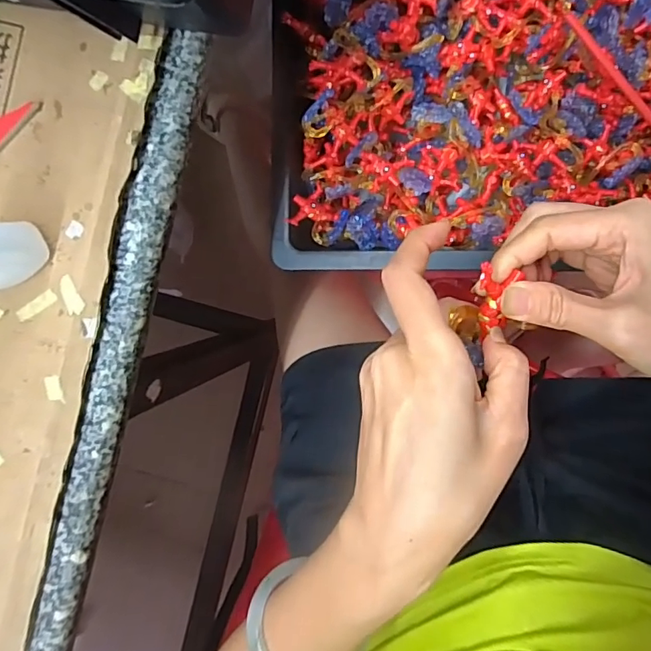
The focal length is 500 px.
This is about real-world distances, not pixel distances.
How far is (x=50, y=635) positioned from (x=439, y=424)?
1.000 feet

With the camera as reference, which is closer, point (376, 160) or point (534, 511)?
point (534, 511)

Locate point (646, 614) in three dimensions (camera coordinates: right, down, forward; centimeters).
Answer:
(19.7, 17.3, 29.9)

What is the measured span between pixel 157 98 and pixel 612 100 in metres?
0.356

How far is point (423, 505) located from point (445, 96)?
1.228ft

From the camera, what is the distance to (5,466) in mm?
345

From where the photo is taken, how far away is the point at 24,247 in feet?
0.986

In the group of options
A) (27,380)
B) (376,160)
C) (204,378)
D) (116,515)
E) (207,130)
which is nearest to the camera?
(27,380)

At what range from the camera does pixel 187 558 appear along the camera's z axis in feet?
4.234

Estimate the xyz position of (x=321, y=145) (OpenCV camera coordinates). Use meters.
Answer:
(-0.001, -0.171, 0.452)

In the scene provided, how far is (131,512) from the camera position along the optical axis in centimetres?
123.0

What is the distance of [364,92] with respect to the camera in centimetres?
40.8

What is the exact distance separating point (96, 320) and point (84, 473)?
3.77 inches

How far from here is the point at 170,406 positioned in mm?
1233

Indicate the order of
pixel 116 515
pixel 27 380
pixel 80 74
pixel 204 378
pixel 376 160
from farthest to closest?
pixel 116 515 > pixel 204 378 > pixel 376 160 > pixel 27 380 > pixel 80 74

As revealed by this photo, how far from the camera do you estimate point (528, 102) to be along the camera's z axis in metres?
0.407

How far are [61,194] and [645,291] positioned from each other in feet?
1.033

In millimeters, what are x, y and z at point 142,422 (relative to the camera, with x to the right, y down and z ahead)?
(-383, 199, 1203)

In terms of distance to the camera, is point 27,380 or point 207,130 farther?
point 207,130

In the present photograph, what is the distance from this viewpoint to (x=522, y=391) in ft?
0.696

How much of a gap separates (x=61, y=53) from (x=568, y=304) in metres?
0.312

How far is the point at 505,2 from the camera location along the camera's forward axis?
0.392m

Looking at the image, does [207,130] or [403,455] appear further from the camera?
[207,130]
